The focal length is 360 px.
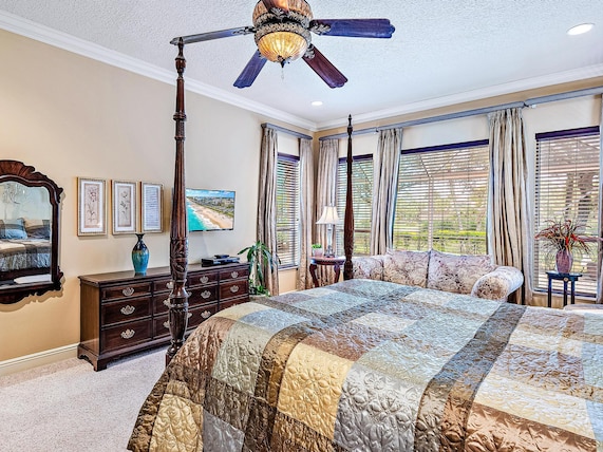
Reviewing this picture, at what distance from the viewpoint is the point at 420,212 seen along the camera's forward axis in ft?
16.4

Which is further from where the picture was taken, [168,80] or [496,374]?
[168,80]

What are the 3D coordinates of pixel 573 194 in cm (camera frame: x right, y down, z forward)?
(294, -34, 398)

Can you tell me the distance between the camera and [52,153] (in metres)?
3.03

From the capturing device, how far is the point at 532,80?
13.4ft

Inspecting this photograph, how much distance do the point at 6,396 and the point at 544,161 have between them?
549cm

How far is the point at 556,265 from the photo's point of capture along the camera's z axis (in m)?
3.89

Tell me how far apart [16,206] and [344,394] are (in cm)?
304

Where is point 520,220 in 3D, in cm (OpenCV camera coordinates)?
(246, -7, 414)

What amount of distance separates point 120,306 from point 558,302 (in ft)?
14.8

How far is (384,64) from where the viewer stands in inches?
145

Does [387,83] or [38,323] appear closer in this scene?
[38,323]

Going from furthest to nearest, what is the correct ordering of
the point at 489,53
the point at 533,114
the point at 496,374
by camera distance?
the point at 533,114 → the point at 489,53 → the point at 496,374

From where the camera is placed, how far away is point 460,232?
4705 mm

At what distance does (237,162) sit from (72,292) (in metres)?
2.48

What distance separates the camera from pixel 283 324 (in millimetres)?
1688

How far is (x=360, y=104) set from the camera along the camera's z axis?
496 centimetres

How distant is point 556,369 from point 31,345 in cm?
363

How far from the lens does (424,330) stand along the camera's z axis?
1699 mm

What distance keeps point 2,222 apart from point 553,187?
5376mm

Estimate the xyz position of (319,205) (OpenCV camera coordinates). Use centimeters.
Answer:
(29, -34, 587)

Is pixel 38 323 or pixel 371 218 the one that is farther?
pixel 371 218

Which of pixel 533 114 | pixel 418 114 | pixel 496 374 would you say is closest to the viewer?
pixel 496 374
